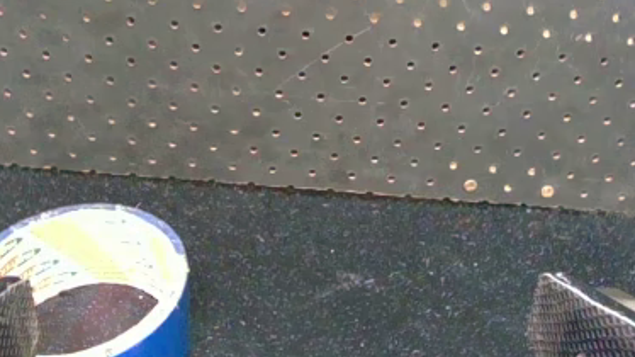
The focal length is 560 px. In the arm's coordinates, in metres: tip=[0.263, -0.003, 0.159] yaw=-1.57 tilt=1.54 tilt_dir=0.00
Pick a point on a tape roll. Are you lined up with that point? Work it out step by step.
Tape roll: at (97, 254)
Where the gripper would land if lowered vertically: below the image
Offset right in the image ≈ -0.087 m
Offset up in the image ≈ 0.134 m
Image right, in the arm's axes = (cos(yaw), sin(yaw)) = (cos(-1.57), sin(-1.57)) = (0.001, -1.000)
Image up, in the arm's axes = (-sin(yaw), cos(yaw)) = (1.000, 0.001)
Move = offset right · image right + offset up · image up = -0.087 · (0.001, -1.000) + 0.134 · (1.000, 0.001) = (0.134, 0.087) m
New position = tip + move = (0.263, -0.003) + (0.134, 0.087) = (0.397, 0.084) m
Distance to move = √(0.134² + 0.087²) = 0.160 m
Lined up (within 0.02 m)? 0.160 ≥ 0.02, so no
